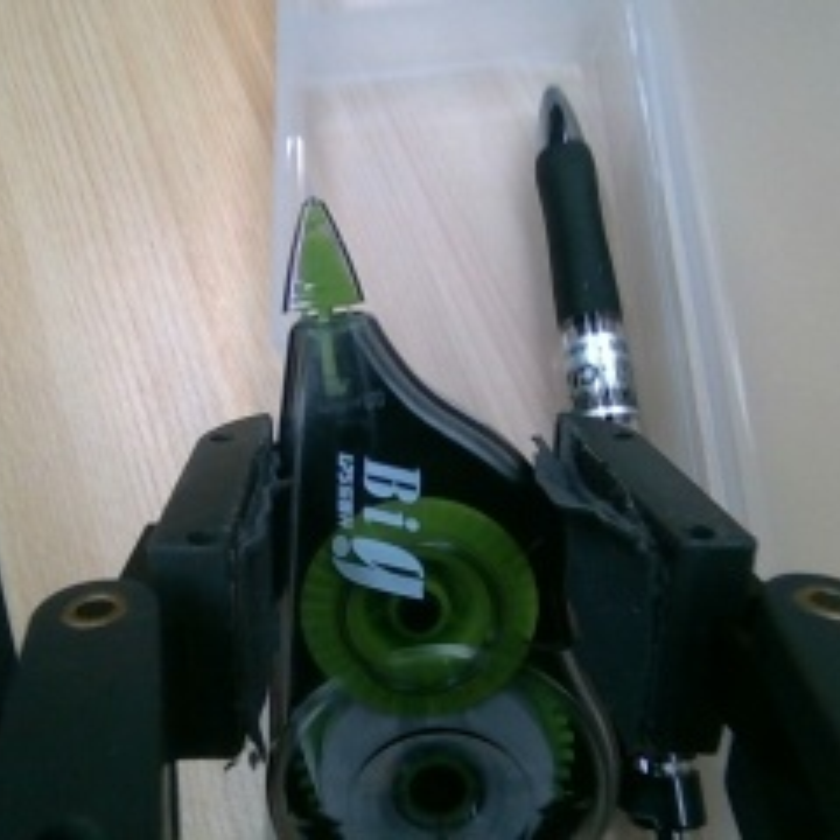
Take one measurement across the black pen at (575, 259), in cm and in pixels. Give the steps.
Physical span ≈ 1.0 cm
Endpoints: (550, 264), (605, 255)
Span in pixels = √((605 - 550)² + (264 - 255)²) = 56 px
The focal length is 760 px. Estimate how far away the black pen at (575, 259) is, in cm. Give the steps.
Depth = focal length × physical span / span in pixels = 760 × 1.0 / 56 = 13.6 cm
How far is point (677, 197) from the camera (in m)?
0.16
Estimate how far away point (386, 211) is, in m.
0.16
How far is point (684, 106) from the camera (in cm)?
16.2
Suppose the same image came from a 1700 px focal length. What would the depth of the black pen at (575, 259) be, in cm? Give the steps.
Depth = focal length × physical span / span in pixels = 1700 × 1.0 / 56 = 30.4 cm
